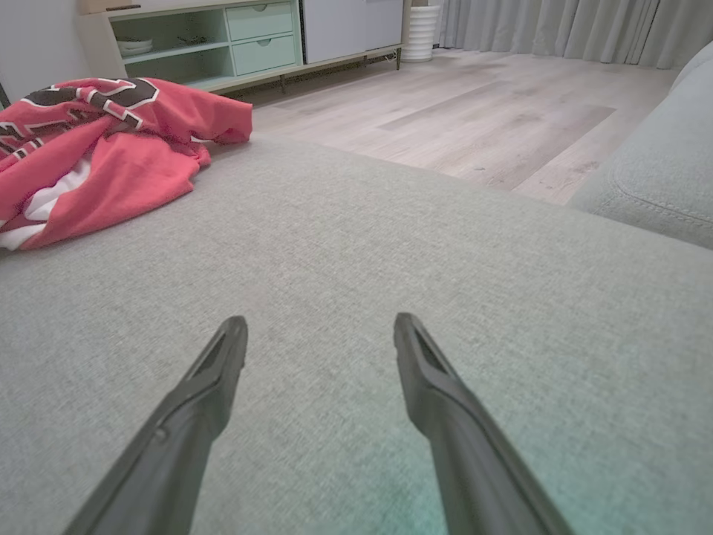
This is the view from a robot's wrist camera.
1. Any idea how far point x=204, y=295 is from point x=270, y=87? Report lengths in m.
Point x=270, y=87 lies at a distance from point x=204, y=295 of about 2.50m.
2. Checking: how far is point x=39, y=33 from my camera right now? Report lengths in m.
In this image, the depth of point x=39, y=33 is roughly 1.48m.
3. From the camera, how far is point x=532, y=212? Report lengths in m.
In this image, the depth of point x=532, y=212 is roughly 0.26m.
